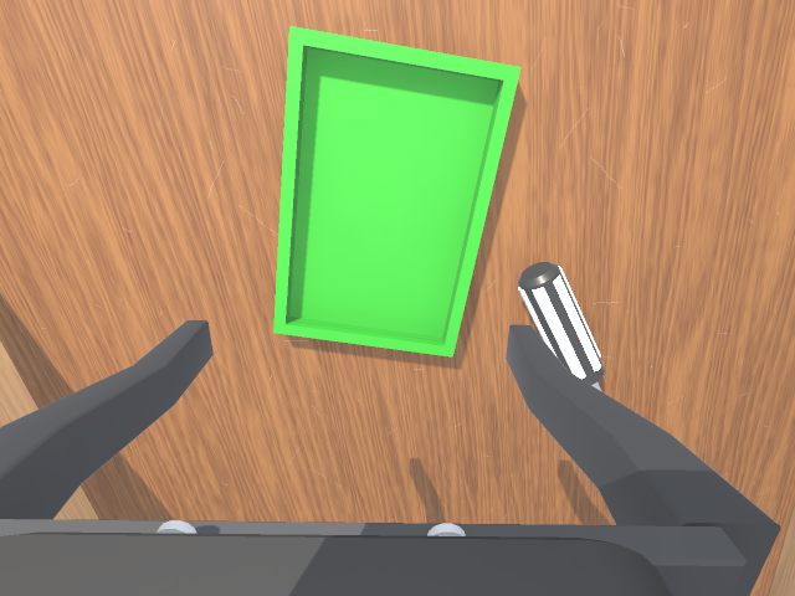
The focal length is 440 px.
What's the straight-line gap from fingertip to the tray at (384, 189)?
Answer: Distance is 12.6 cm.
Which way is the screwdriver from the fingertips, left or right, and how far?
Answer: Roughly 10.0 cm right.
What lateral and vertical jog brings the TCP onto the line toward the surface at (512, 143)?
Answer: 7.0 cm right and 4.8 cm up, roughly.
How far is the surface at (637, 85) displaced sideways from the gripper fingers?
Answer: Estimate: 12.9 cm right.
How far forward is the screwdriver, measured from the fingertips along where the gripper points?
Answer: 10.4 cm in the pointing direction.
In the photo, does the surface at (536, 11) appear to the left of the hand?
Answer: no
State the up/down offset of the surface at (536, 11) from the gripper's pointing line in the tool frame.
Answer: Estimate: 10.5 cm up.
